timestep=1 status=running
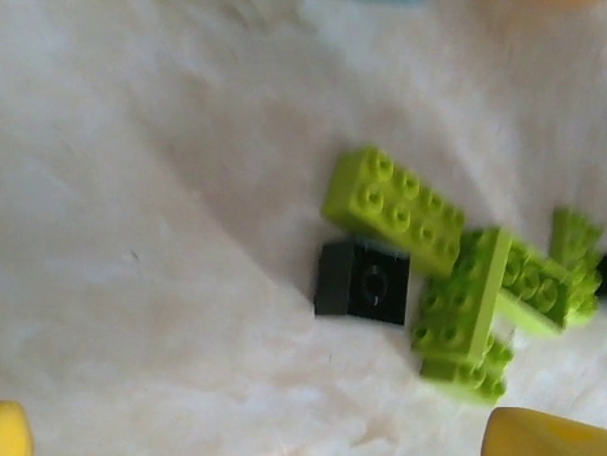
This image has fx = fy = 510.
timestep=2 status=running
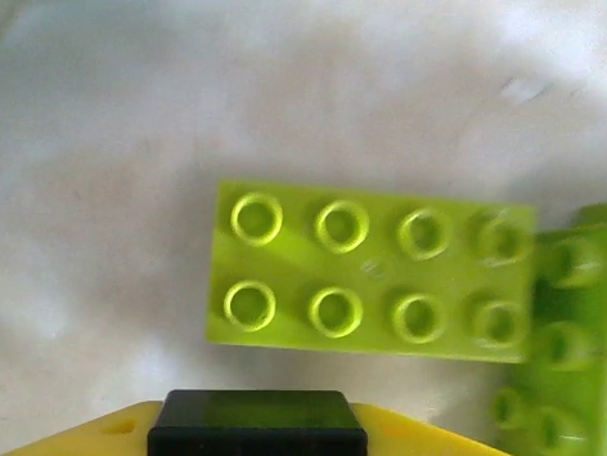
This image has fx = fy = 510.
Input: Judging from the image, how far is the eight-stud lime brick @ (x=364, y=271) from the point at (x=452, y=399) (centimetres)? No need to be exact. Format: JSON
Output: {"answer_cm": 4}
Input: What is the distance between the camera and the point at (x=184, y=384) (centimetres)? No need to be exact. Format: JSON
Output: {"answer_cm": 11}
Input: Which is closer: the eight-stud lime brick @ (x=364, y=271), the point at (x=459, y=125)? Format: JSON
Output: {"answer": "eight-stud lime brick @ (x=364, y=271)"}
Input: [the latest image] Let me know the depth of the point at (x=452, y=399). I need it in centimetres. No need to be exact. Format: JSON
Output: {"answer_cm": 12}
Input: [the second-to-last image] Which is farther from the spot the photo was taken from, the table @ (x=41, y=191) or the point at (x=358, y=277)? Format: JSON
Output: {"answer": "point at (x=358, y=277)"}
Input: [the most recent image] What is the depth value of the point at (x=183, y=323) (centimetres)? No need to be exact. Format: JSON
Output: {"answer_cm": 11}
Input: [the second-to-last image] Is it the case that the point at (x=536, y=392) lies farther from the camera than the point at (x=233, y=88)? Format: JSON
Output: {"answer": true}
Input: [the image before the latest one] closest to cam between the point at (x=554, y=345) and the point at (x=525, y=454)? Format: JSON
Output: {"answer": "point at (x=525, y=454)"}
